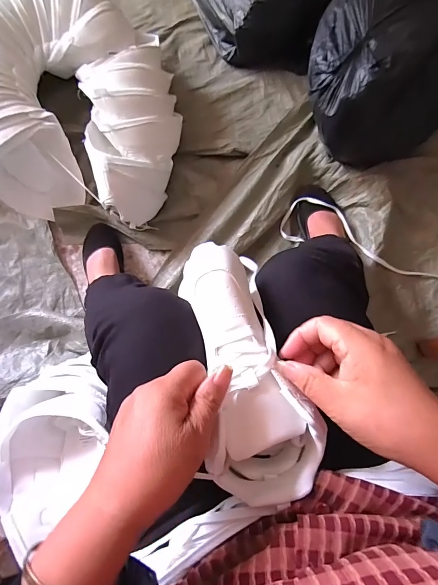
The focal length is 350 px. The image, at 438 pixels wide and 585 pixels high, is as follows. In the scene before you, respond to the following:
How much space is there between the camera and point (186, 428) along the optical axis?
0.236 m

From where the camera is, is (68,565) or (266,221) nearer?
(68,565)

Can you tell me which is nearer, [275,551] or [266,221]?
[275,551]

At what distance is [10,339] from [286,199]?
0.716 meters

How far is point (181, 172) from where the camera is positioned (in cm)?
84.0

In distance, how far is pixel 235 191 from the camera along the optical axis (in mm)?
837

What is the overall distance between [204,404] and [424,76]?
0.776 meters

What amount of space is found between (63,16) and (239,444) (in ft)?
2.906

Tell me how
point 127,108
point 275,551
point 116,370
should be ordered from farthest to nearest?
point 127,108 > point 116,370 > point 275,551

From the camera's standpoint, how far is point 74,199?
0.838m

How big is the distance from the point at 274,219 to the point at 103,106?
423 millimetres

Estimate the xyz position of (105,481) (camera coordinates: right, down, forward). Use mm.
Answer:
(-75, 125, 216)

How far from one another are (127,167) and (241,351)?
0.569 m

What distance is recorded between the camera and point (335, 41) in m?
0.660

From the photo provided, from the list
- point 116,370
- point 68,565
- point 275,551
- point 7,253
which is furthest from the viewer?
point 7,253

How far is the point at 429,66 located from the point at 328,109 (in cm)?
22.9

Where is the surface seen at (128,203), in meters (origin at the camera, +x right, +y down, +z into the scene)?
(-0.193, -0.185, 0.759)

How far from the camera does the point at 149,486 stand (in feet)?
0.686

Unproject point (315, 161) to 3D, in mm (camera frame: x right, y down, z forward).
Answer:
(218, -288, 821)

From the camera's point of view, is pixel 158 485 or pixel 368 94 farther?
pixel 368 94

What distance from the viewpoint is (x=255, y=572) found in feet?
0.771

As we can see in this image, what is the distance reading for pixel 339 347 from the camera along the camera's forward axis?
263 millimetres

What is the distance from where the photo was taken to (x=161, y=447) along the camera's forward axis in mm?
222
